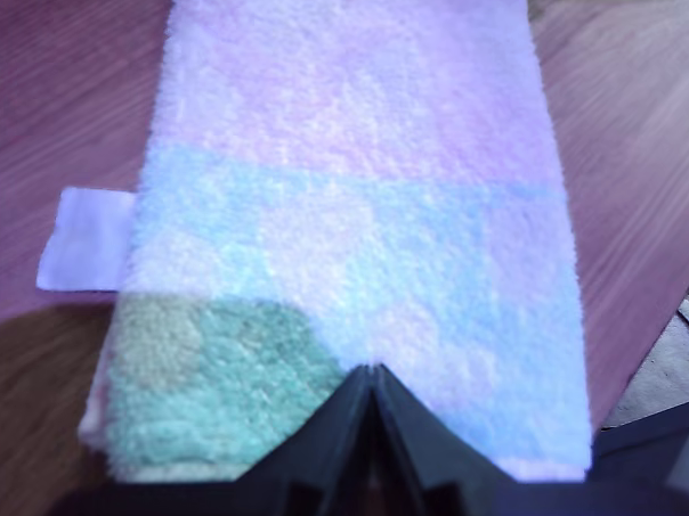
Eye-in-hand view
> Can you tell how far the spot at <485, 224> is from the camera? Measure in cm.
The camera is separated from the spot at <485, 224> by 15.5 cm.
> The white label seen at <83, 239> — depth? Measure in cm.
Seen from the camera, the white label seen at <83, 239> lies at a depth of 13.7 cm.
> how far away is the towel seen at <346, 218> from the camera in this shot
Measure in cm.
The towel seen at <346, 218> is at a depth of 14.8 cm.
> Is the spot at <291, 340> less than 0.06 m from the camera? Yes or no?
no
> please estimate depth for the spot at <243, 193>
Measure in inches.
Seen from the camera, the spot at <243, 193> lies at a depth of 5.7 in.
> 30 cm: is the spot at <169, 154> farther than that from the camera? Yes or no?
no
